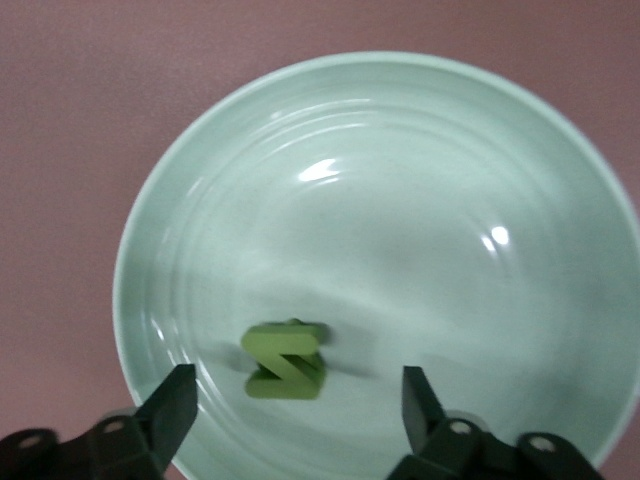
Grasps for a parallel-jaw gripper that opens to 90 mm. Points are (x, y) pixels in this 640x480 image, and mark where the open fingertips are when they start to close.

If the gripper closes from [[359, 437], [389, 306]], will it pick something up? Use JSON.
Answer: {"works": false, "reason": "misses"}

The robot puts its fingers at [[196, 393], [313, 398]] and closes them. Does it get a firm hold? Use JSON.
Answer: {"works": false, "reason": "slips"}

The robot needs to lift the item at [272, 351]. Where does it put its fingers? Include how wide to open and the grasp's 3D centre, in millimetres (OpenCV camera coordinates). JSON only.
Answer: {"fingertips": [[227, 351], [351, 353]], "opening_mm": 55, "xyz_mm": [-15, 47, 169]}

